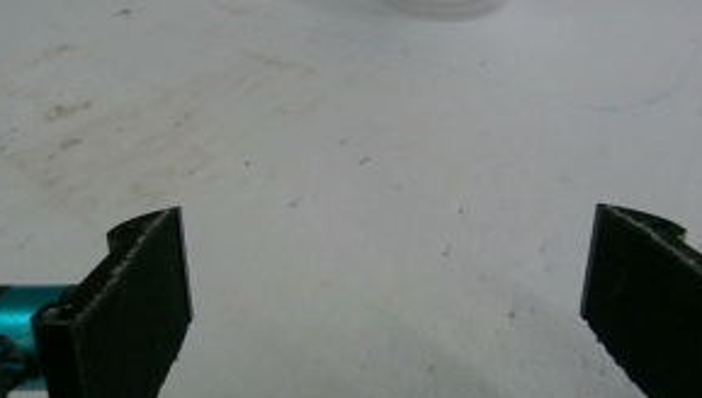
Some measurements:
For the point at column 380, row 10 and the point at column 115, row 350, whose distance to the camera is larger?
(A) the point at column 380, row 10
(B) the point at column 115, row 350
-> A
Straight-line distance, the point at column 115, row 350 to the point at column 42, row 129?
(A) 19.9cm
(B) 50.3cm
(C) 12.6cm
(D) 31.7cm
-> A
Is it more than 30cm from the camera to the point at column 282, row 192?
(A) Yes
(B) No
-> B
Report the point-to-point distance between the point at column 282, row 192 and the point at column 542, row 384.
(A) 10.3cm
(B) 22.1cm
-> A
Please report the distance between the lens and the point at column 42, row 129.
(A) 15.1cm
(B) 23.1cm
(C) 9.9cm
-> B
Could you estimate how far the point at column 542, row 384 is from the camera?
(A) 25.9cm
(B) 12.6cm
(C) 18.0cm
-> B
